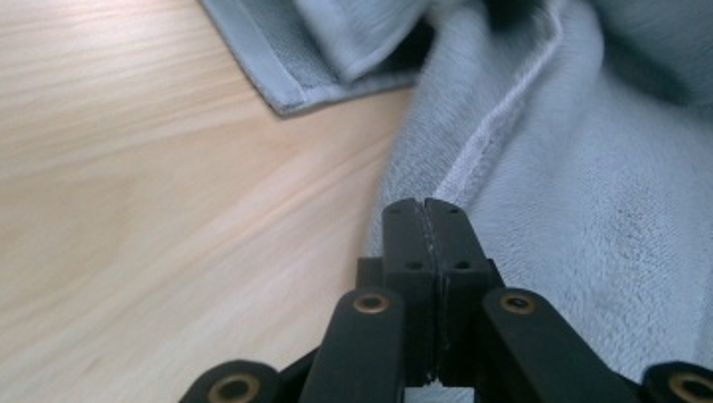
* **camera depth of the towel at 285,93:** 17.1 centimetres
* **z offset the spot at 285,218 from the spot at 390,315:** 7.5 centimetres
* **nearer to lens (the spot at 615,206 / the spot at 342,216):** The spot at 342,216
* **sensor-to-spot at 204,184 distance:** 14.1 centimetres
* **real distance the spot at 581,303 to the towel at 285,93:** 14.0 centimetres
